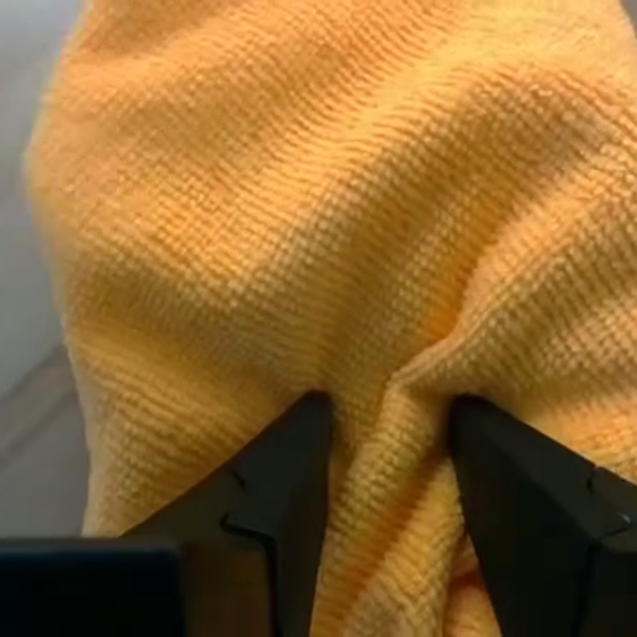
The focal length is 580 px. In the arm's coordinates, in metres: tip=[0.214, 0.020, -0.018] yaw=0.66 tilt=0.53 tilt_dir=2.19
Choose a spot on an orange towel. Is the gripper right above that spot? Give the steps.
Orange towel: at (386, 399)
Spot straight below the gripper: (400, 423)
Offset right in the image: about -0.003 m
Offset up in the image: about 0.005 m
Image right, in the arm's axes = (cos(yaw), sin(yaw)) = (cos(0.66), sin(0.66)) = (0.790, 0.613)
Image up, in the arm's axes = (-sin(yaw), cos(yaw)) = (-0.613, 0.790)
Move = offset right * image right + offset up * image up = -0.003 * (0.790, 0.613) + 0.005 * (-0.613, 0.790) = (-0.005, 0.002) m
New position = tip + move = (0.214, 0.020) + (-0.005, 0.002) = (0.209, 0.022) m
Length of the move = sqrt((-0.005)^2 + 0.002^2) = 0.005 m
Lined up (within 0.02 m)? 0.005 < 0.02, so yes
